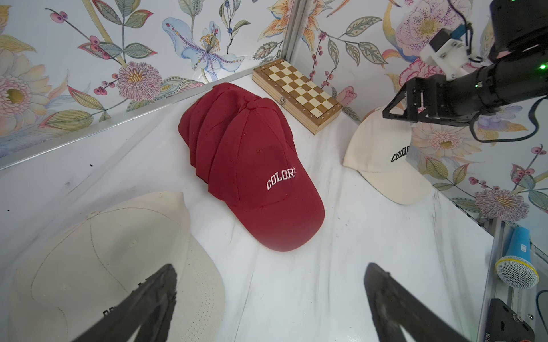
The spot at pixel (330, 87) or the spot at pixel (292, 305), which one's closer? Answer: That's the spot at pixel (292, 305).
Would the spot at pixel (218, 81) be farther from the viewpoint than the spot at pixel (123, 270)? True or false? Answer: true
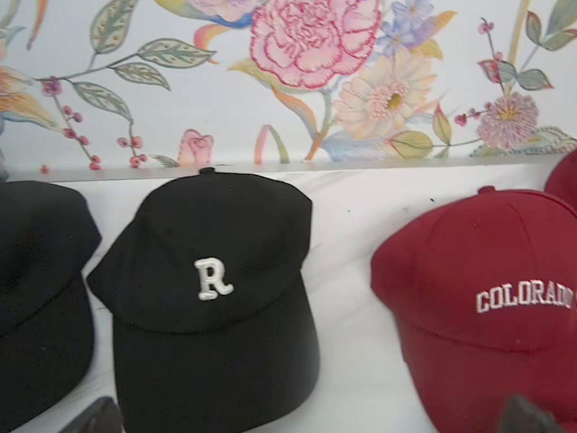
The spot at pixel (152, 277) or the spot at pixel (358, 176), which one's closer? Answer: That's the spot at pixel (152, 277).
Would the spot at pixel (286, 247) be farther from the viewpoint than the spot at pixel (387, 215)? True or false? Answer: false
